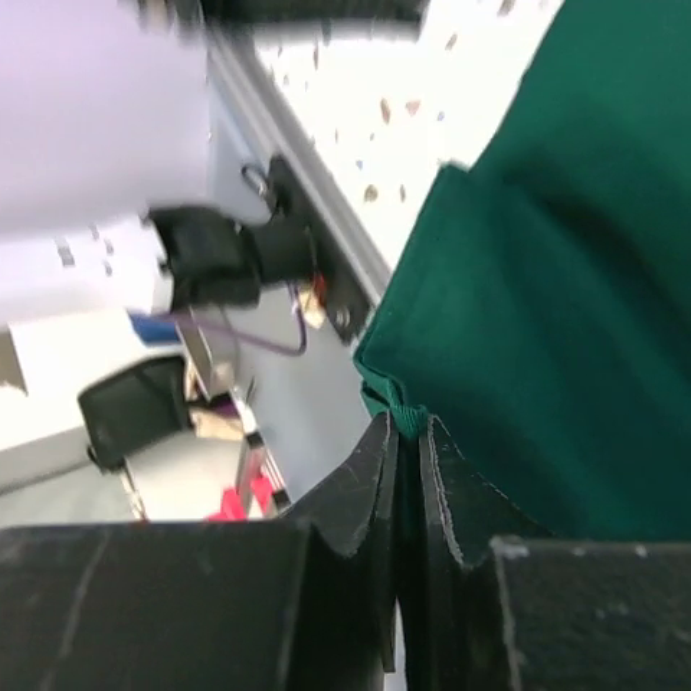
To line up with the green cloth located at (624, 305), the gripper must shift right.
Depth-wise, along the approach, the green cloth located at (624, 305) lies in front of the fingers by 82 millimeters.
